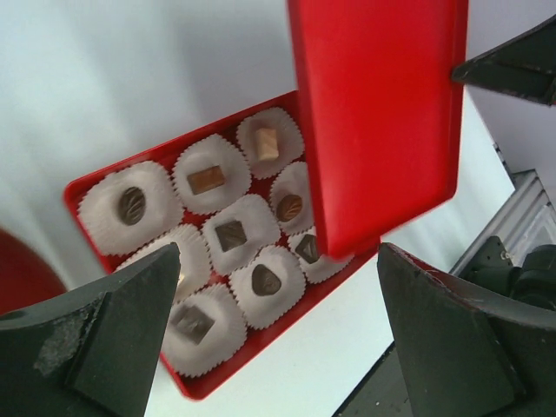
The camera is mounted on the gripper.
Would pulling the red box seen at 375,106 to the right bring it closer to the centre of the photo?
no
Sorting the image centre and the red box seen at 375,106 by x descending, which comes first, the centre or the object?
the object
